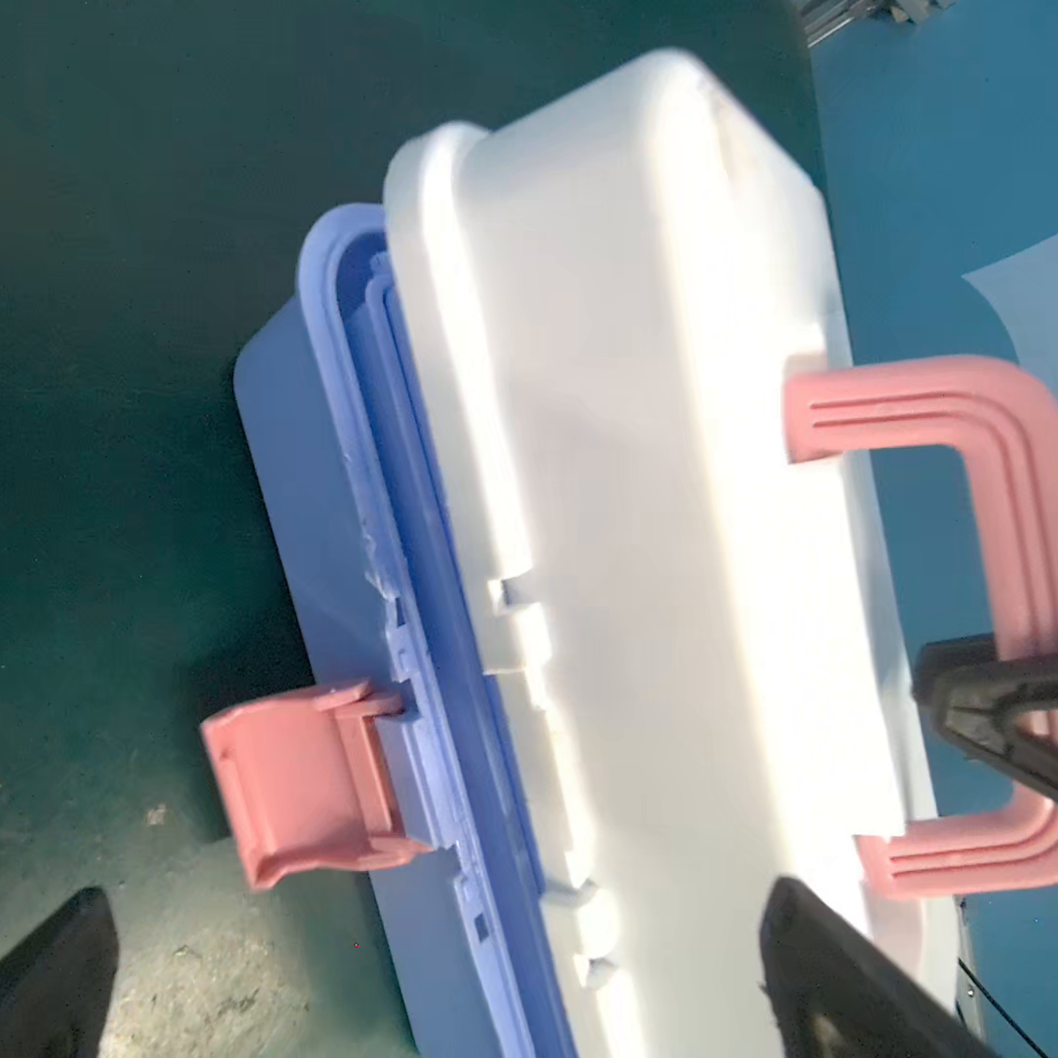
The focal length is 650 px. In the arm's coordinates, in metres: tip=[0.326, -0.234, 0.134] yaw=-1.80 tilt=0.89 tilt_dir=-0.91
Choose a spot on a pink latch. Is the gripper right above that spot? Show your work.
Pink latch: at (298, 801)
Going straight down, the gripper lands at: (170, 771)
Gap right in the image ≈ 0.023 m
Gap up in the image ≈ -0.005 m
Image right, in the arm's axes = (cos(yaw), sin(yaw)) = (cos(-1.80), sin(-1.80)) = (-0.227, -0.974)
Image up, in the arm's axes = (-sin(yaw), cos(yaw)) = (0.974, -0.227)
Move = gap right × image right + gap up × image up = 0.023 × (-0.227, -0.974) + (-0.005) × (0.974, -0.227) = (-0.010, -0.021) m
New position = tip + move = (0.326, -0.234) + (-0.010, -0.021) = (0.316, -0.255) m
Distance to move = √((-0.010)² + (-0.021)²) = 0.023 m
Lined up (within 0.02 m)? 0.023 ≥ 0.02, so no
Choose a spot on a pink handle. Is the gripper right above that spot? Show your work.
Pink handle: at (1016, 455)
Going straight down, the gripper lands at: (170, 771)
Gap right in the image ≈ 0.132 m
Gap up in the image ≈ 0.073 m
Image right, in the arm's axes = (cos(yaw), sin(yaw)) = (cos(-1.80), sin(-1.80)) = (-0.227, -0.974)
Image up, in the arm's axes = (-sin(yaw), cos(yaw)) = (0.974, -0.227)
Move = gap right × image right + gap up × image up = 0.132 × (-0.227, -0.974) + 0.073 × (0.974, -0.227) = (0.041, -0.145) m
New position = tip + move = (0.326, -0.234) + (0.041, -0.145) = (0.367, -0.379) m
Distance to move = √(0.041² + (-0.145)²) = 0.151 m
Lined up (within 0.02 m)? 0.151 ≥ 0.02, so no
